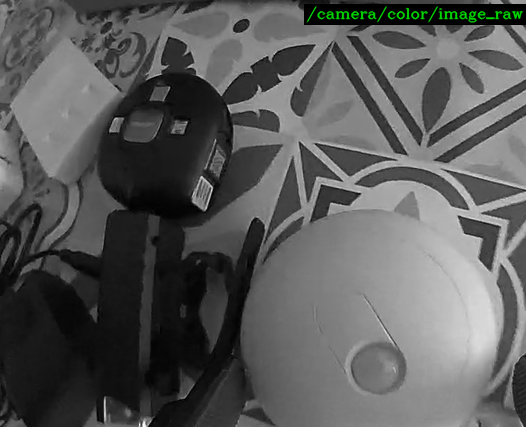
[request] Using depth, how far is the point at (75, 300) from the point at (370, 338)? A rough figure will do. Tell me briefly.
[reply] About 128 mm apart.
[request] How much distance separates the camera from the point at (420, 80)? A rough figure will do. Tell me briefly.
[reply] Somewhere near 147 mm.
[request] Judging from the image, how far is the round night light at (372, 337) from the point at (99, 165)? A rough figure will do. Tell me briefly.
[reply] Close to 119 mm.
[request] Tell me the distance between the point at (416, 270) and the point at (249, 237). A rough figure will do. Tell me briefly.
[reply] roughly 64 mm
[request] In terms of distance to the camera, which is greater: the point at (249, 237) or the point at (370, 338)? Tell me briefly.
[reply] Probably the point at (249, 237).
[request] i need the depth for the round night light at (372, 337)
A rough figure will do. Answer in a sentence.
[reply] That's 92 mm.
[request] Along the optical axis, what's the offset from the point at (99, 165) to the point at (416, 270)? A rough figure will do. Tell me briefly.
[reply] Close to -62 mm.
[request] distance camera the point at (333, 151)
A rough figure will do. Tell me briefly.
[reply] About 150 mm.
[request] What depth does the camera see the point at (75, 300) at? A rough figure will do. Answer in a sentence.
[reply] It's about 166 mm away.
